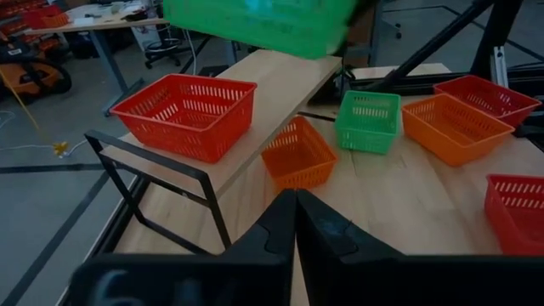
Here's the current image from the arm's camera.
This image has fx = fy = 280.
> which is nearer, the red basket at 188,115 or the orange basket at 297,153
the red basket
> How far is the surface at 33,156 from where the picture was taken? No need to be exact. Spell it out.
two hundred twelve centimetres
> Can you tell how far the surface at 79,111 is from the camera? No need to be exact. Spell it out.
two hundred sixty-five centimetres
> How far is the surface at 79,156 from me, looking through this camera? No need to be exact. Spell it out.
two hundred six centimetres
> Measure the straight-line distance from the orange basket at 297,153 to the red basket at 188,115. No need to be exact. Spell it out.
twenty-three centimetres
